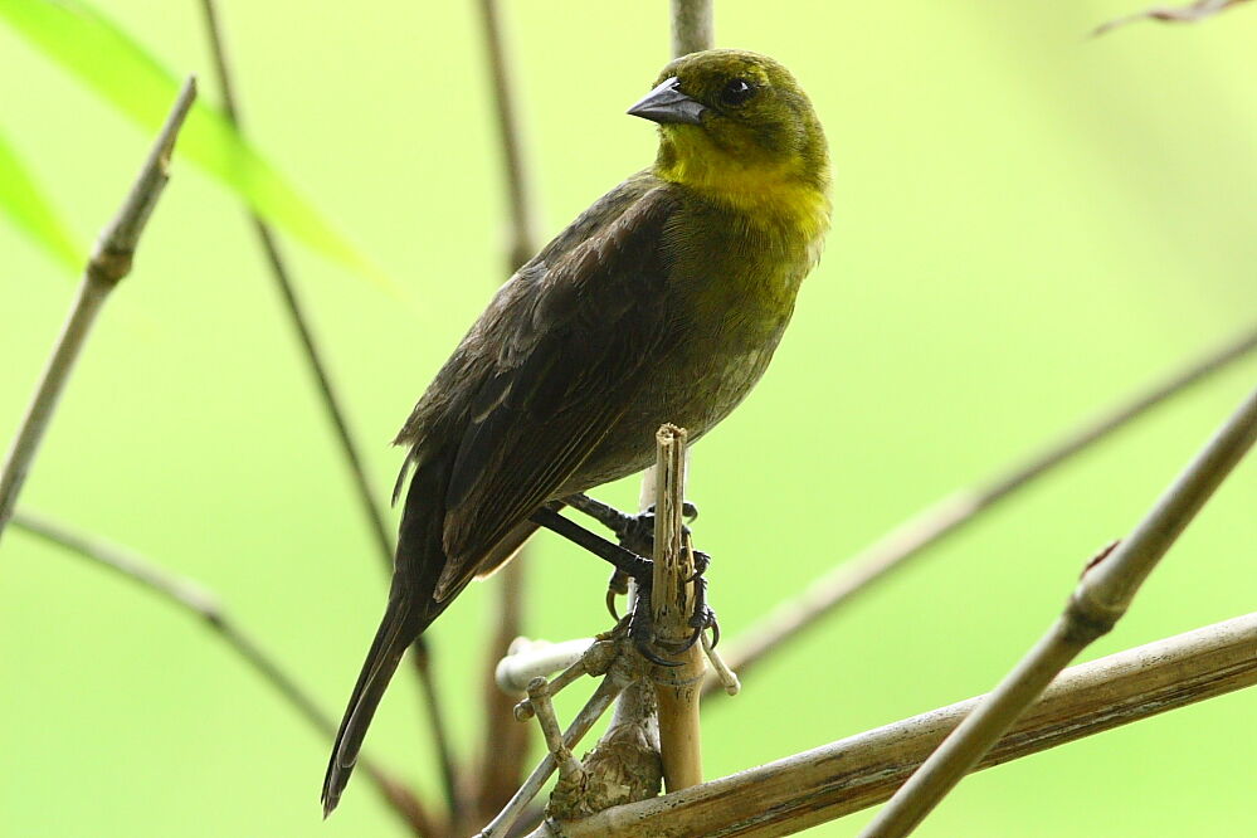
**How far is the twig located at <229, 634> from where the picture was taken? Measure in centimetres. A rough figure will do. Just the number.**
42

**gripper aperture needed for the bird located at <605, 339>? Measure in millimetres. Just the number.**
52

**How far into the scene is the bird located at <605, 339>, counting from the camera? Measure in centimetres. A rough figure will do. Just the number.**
42

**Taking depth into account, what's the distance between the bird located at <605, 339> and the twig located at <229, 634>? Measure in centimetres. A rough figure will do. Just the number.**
10

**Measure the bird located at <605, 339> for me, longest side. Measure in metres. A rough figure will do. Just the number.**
0.18

